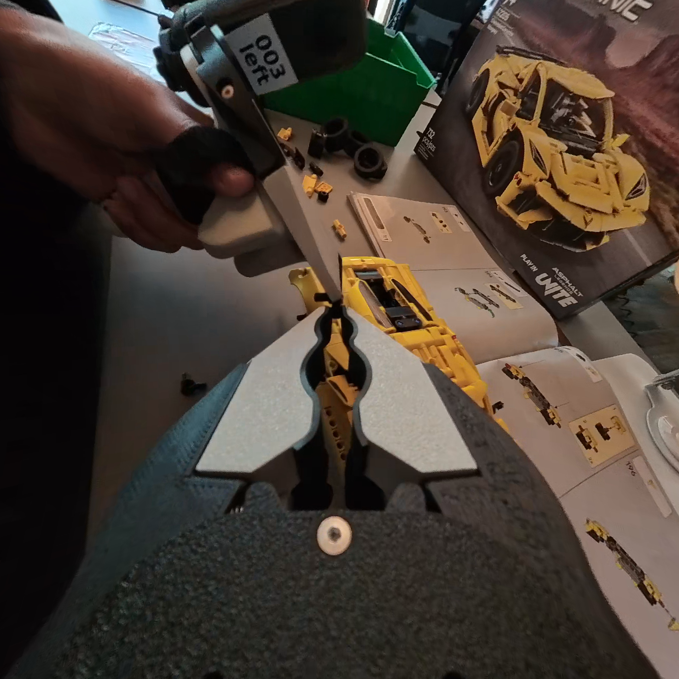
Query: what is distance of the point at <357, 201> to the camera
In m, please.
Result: About 0.367 m.
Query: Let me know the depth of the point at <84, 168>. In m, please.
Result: About 0.161 m.
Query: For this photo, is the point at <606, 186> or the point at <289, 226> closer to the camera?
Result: The point at <289, 226>.
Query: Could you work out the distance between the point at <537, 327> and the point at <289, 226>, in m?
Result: About 0.325 m.
